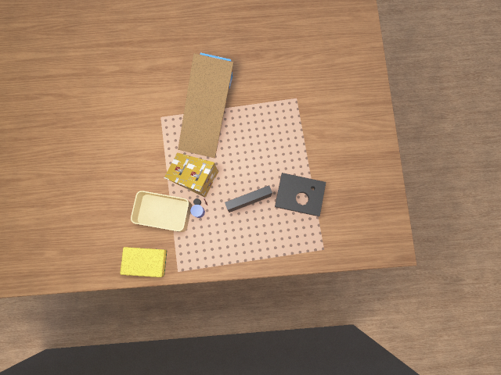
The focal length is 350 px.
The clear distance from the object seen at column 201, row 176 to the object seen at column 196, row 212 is 26 millimetres.
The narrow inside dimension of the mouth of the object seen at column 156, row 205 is 80 millimetres.
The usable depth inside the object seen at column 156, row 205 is 47 millimetres.
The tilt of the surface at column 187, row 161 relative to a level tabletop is 41 degrees.
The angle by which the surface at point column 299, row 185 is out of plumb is 90 degrees.
